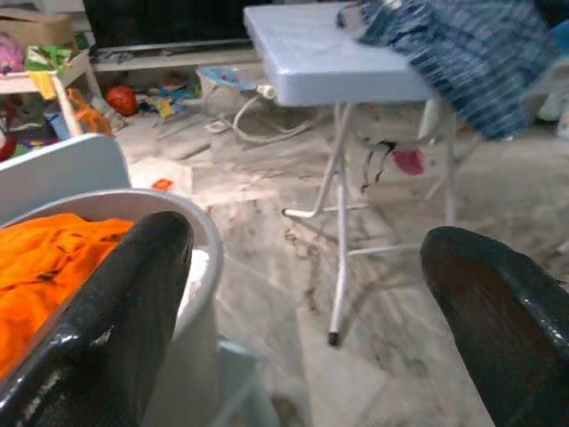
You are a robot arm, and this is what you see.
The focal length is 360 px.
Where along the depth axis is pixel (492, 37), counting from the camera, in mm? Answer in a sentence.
It's 470 millimetres away.
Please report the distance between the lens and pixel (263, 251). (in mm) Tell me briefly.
Depth: 1216 millimetres.
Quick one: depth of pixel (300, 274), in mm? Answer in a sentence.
I'd say 1135 millimetres.
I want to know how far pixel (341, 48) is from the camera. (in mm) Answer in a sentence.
I'd say 541 millimetres.
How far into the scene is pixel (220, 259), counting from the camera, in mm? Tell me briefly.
Roughly 385 millimetres.
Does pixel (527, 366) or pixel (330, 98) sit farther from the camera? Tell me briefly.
Probably pixel (330, 98).
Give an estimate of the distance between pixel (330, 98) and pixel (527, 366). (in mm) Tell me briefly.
439 millimetres or so.
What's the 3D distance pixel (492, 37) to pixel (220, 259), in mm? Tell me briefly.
456 millimetres
